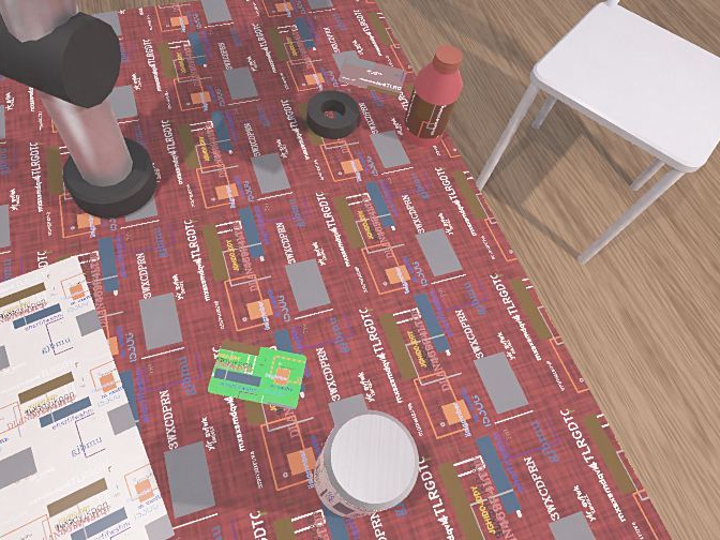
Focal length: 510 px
**How far off is the card @ (257,374) from whoever took this picture (cm)? Just the number.**
48.7

**Say the depth of the bottle @ (433,98). Use cm. Just the number.**
58.8

**how about the point at (410,72), is it farther than 30 centimetres from the camera**
Yes

